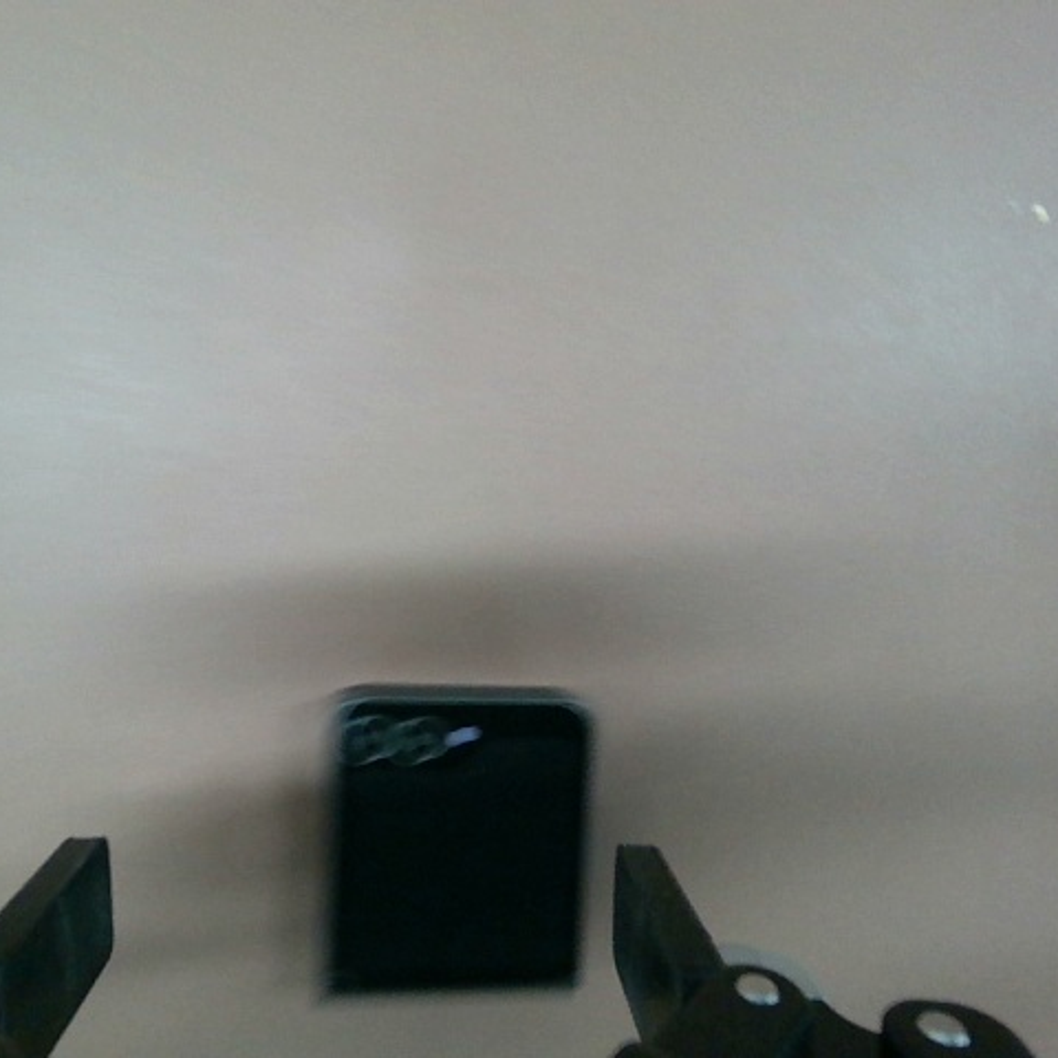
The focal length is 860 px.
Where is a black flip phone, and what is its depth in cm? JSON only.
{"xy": [459, 814], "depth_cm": 22.7}
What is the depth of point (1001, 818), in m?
0.27
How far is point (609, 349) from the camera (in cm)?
23.8
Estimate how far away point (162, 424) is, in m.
0.23
